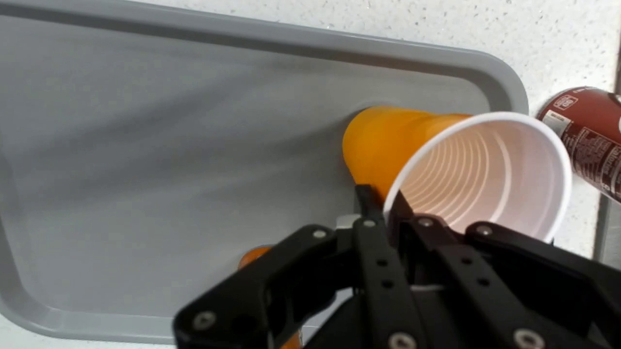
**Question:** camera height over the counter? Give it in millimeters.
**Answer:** 251

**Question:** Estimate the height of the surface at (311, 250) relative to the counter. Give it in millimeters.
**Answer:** 164

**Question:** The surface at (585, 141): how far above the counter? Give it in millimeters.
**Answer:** 52

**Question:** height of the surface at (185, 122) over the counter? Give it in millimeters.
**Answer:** 0

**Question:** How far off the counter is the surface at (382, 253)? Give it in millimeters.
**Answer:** 173

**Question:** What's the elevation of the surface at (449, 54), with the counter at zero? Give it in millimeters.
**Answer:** 17

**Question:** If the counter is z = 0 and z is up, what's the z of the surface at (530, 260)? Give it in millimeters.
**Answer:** 172

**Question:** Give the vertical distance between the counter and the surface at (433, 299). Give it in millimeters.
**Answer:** 187

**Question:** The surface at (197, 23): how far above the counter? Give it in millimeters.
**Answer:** 15

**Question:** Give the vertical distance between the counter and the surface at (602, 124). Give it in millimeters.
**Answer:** 54

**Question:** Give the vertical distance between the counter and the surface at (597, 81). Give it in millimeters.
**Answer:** 0

